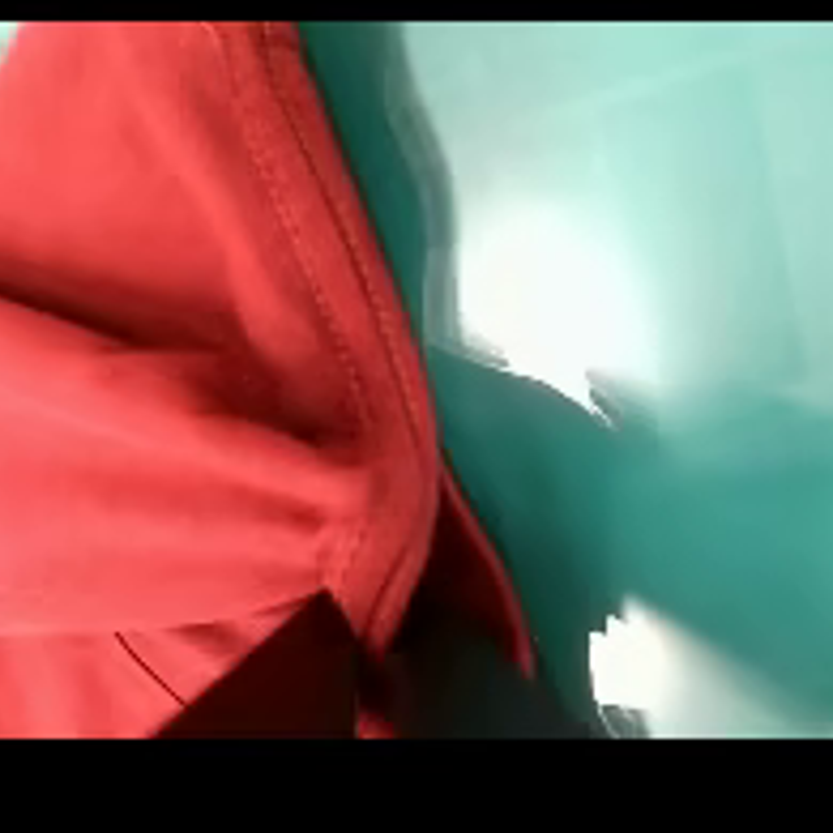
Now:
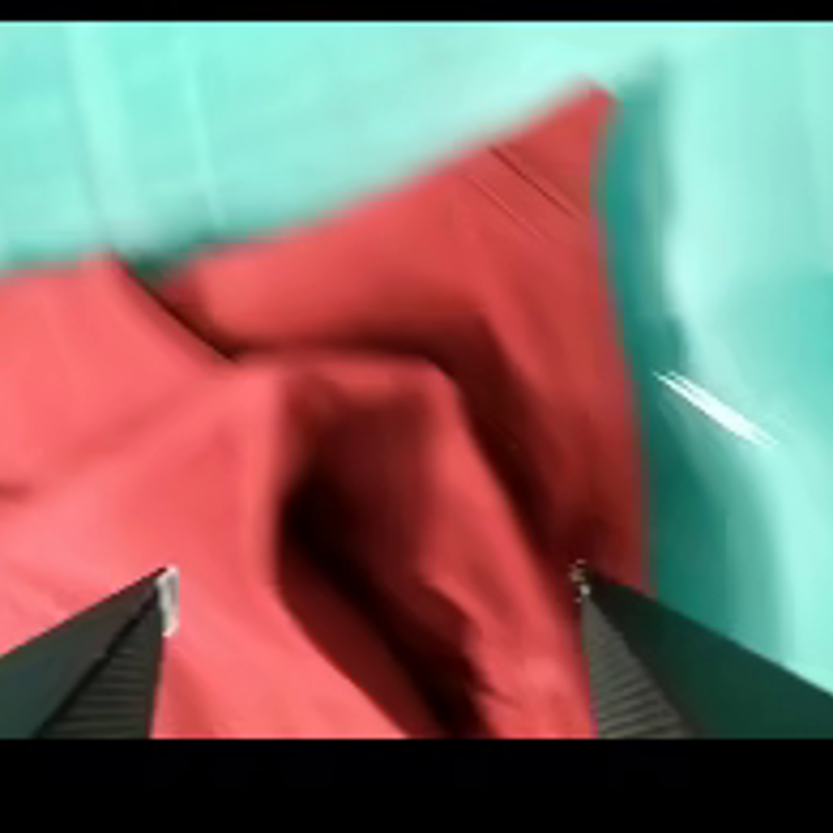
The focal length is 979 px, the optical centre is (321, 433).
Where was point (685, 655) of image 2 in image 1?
on the gripper
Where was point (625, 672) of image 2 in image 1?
on the gripper
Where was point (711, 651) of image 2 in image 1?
on the gripper
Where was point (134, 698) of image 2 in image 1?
on the gripper
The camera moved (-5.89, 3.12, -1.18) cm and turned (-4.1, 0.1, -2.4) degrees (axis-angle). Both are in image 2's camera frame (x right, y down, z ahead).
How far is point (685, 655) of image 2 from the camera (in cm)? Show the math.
Same point in image 1: it moves with the camera, so can't triangulate
Depth by eye ≈ 12.7 cm
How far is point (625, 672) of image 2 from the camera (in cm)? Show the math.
Same point in image 1: it moves with the camera, so can't triangulate
Depth by eye ≈ 14.2 cm
